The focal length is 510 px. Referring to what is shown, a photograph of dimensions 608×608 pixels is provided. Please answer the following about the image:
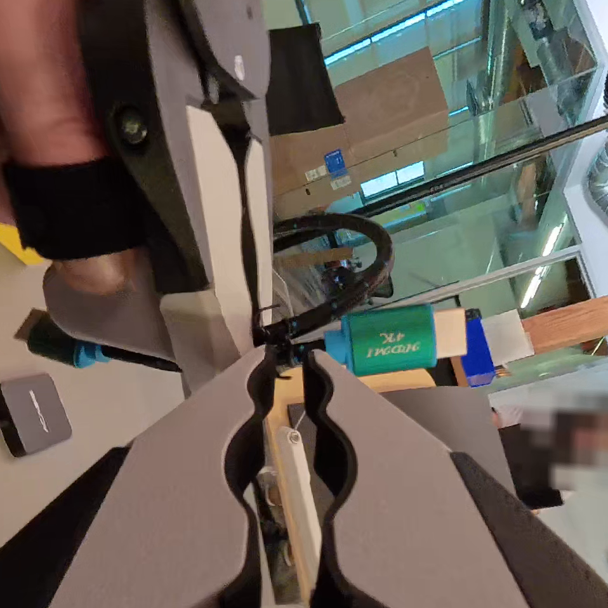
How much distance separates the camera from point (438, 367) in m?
1.843

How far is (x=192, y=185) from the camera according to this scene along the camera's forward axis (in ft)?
0.404

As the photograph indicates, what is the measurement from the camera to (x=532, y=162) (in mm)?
5292

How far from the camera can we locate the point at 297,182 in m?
4.075

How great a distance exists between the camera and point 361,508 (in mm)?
78

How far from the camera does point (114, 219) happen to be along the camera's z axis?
127mm

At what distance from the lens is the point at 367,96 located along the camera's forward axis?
4146 mm

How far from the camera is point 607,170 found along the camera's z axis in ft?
11.940
